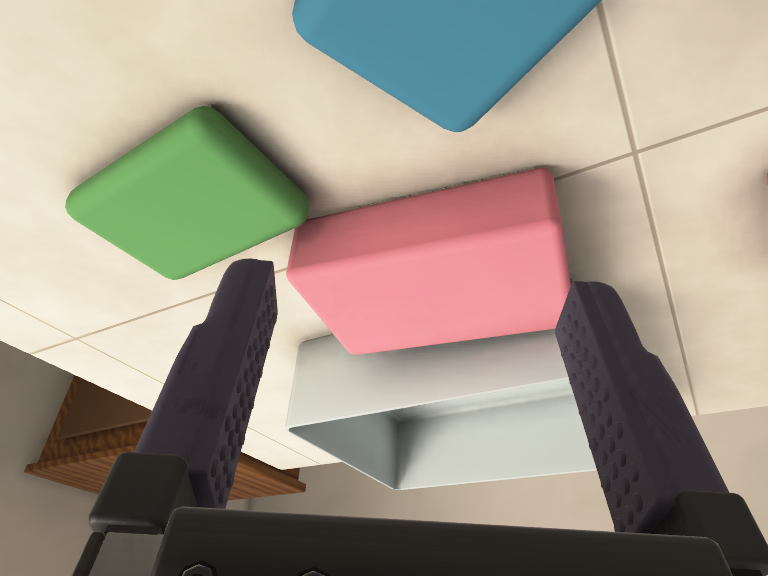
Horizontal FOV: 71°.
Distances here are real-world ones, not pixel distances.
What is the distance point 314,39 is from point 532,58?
11.1 centimetres

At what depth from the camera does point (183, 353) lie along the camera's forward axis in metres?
0.100

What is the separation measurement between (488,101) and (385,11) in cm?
7.5

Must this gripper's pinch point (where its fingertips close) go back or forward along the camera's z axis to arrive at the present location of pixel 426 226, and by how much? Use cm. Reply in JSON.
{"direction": "forward", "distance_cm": 24.5}

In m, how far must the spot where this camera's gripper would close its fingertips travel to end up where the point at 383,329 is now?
0.321

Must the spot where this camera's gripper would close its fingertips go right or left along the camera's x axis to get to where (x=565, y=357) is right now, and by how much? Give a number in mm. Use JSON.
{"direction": "right", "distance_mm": 34}

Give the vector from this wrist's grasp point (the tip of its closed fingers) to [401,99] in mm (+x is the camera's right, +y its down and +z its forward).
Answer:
(1, -107, 170)

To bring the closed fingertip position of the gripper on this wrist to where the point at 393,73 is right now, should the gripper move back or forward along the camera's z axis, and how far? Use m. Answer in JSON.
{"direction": "forward", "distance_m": 0.153}

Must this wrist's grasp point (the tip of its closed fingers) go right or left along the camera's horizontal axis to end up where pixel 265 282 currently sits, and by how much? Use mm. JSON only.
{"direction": "left", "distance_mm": 35}

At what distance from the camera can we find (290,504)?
2665 mm

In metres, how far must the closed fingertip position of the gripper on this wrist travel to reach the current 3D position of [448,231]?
0.242

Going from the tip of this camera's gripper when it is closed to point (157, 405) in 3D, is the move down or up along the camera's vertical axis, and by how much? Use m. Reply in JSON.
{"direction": "down", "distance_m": 0.018}

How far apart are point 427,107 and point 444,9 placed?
0.055 m

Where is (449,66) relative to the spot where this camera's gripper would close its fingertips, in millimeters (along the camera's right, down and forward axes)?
(25, -117, 149)

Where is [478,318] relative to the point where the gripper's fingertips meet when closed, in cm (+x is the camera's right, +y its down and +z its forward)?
(6.6, 2.2, 29.8)

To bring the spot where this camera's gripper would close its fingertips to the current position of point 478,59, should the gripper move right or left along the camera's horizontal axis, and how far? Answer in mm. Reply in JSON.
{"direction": "right", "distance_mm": 39}

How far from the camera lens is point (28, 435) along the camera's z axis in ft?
6.398

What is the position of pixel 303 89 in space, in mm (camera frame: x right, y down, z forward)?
(-50, -123, 335)

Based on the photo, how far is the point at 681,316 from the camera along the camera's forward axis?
1.698ft

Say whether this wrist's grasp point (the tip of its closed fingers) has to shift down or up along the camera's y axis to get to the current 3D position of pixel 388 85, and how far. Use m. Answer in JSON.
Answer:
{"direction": "up", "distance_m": 0.111}
